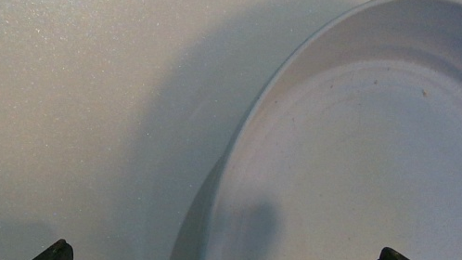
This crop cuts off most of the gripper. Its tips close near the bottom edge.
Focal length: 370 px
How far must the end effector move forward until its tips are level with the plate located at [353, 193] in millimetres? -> about 40 mm
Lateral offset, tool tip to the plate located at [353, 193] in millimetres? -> right: 54 mm
